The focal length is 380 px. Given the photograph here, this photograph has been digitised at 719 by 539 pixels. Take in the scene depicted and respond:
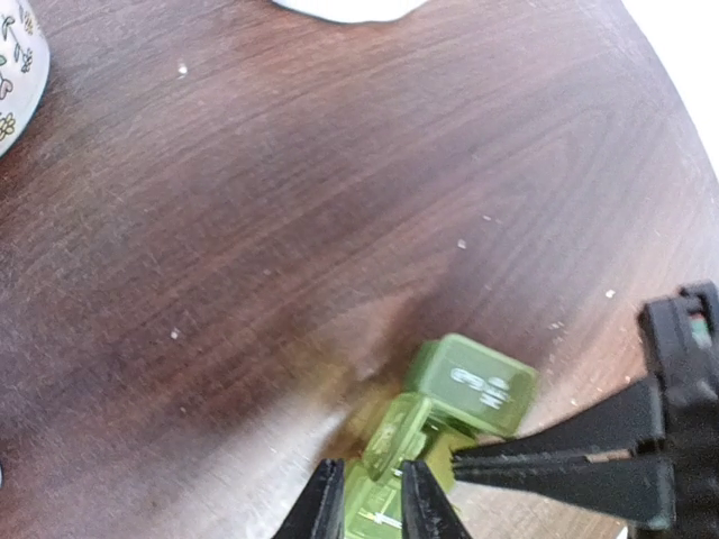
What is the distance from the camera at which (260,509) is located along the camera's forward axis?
0.129 meters

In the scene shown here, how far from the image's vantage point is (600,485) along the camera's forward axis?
8.7 cm

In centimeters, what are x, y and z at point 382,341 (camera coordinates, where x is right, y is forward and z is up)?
(0.5, 15.5, -2.5)

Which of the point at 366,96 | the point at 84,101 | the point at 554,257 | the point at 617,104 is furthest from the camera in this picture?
the point at 617,104

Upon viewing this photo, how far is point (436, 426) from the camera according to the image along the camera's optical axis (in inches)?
5.62

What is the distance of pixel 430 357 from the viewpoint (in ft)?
0.454

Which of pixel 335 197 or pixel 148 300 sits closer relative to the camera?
pixel 148 300

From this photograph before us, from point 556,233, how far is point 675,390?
5.21 inches

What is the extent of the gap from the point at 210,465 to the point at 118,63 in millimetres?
175

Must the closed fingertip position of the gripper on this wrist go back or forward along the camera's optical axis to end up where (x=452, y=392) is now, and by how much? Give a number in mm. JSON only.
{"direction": "forward", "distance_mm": 36}

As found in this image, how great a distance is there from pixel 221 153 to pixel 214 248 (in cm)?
3.9

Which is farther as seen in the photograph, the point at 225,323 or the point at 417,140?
the point at 417,140

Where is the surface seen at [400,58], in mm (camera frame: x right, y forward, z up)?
(16, 175, 116)

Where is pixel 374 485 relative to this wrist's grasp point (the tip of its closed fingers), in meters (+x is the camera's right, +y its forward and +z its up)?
(0.001, 0.027, -0.019)

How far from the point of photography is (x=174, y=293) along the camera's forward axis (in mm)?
128

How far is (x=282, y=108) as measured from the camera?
150 mm

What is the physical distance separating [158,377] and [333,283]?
0.078 metres

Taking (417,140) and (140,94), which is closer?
(140,94)

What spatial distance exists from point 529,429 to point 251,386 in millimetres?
144

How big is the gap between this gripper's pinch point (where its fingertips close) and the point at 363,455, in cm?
4.3

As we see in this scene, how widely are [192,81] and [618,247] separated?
27.3 centimetres

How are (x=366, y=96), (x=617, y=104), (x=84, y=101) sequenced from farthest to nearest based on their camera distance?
(x=617, y=104)
(x=366, y=96)
(x=84, y=101)

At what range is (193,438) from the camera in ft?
0.408

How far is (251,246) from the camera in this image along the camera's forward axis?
0.460 feet

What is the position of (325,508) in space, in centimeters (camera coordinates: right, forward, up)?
(-0.9, 7.0, -4.8)

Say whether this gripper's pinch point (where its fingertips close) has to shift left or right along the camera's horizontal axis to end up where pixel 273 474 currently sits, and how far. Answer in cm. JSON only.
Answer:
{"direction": "left", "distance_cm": 3.9}

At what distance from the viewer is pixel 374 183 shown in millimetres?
162
